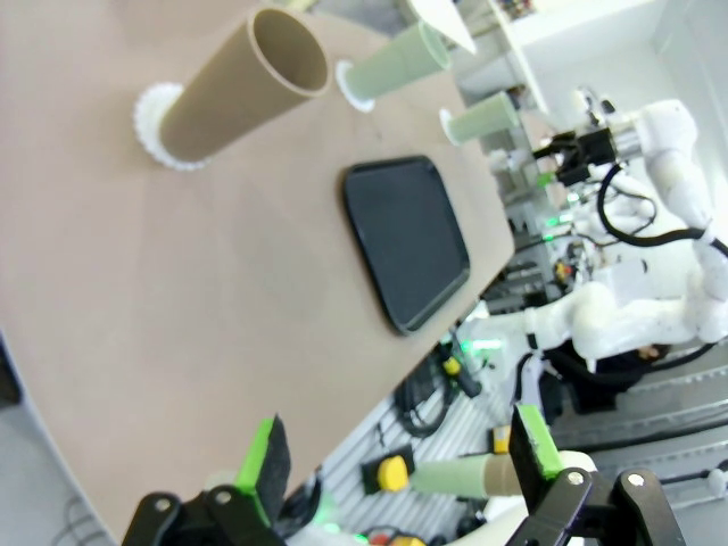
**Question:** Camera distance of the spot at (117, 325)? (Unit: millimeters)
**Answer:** It's about 304 mm away.

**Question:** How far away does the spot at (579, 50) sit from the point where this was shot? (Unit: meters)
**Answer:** Around 3.03 m.

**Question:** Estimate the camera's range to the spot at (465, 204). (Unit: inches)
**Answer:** That's 36 in.

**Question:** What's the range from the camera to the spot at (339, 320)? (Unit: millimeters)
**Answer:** Its depth is about 545 mm.

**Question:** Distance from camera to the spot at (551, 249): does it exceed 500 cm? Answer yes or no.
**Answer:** No

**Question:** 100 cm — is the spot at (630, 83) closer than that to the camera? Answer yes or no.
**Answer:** No

